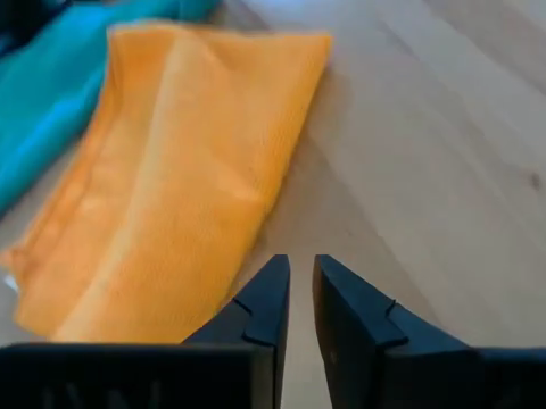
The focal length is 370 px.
Q1. Specify the displacement of the fingertips to the teal cloth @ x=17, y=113, resolved along the gripper's left-right, up-down and forward-back axes.
a: right: 8.5 in, up: 1.1 in, forward: 8.2 in
b: left: 8.5 in, down: 1.1 in, forward: 8.2 in
c: left: 8.5 in, up: 1.1 in, forward: 8.2 in
d: right: 8.5 in, down: 1.1 in, forward: 8.2 in
A1. c

Q2. What is the distance that the fingertips are from the orange towel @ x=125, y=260?
a: 2.4 in
b: 3.8 in
A2. b

